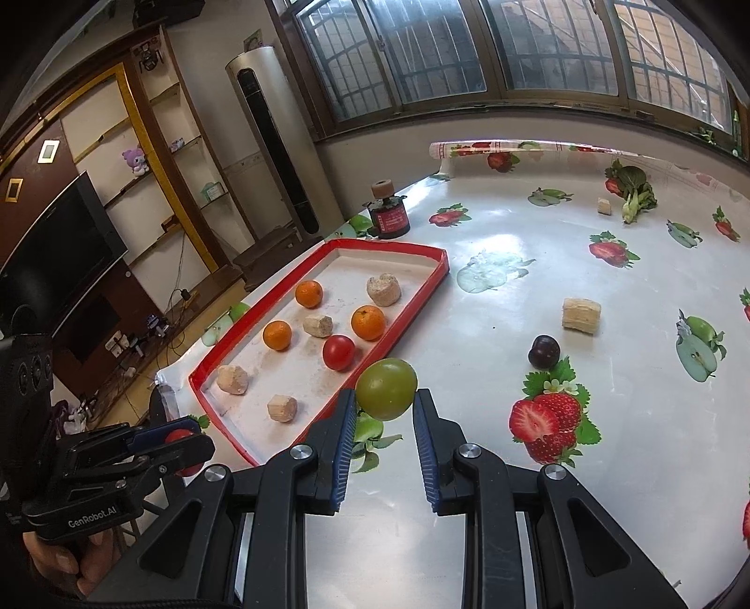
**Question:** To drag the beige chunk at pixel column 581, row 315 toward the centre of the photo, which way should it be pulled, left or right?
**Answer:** left

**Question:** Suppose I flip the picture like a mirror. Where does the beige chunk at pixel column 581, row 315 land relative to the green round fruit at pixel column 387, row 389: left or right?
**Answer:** left

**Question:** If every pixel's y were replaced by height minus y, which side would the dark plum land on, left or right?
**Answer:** right

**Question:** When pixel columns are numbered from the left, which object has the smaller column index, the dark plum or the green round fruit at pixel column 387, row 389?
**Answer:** the green round fruit

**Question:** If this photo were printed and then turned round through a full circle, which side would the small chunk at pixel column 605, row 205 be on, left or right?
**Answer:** right

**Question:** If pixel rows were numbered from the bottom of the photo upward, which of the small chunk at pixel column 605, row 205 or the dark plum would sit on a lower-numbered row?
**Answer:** the dark plum

